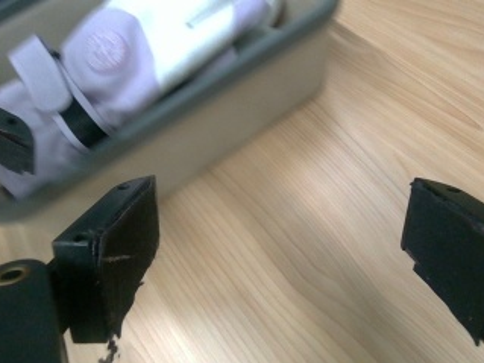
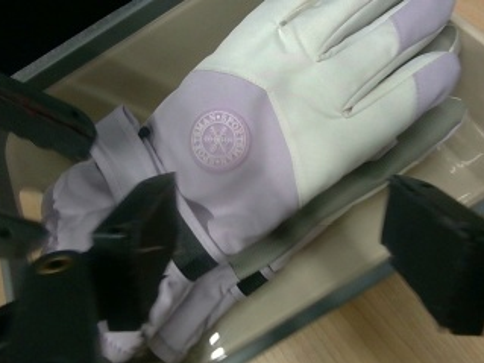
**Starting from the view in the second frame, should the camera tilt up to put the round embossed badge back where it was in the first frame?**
no

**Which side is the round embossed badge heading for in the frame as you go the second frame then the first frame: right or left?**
left

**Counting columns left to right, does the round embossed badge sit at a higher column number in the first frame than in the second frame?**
no

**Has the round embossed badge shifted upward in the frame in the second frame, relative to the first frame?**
no

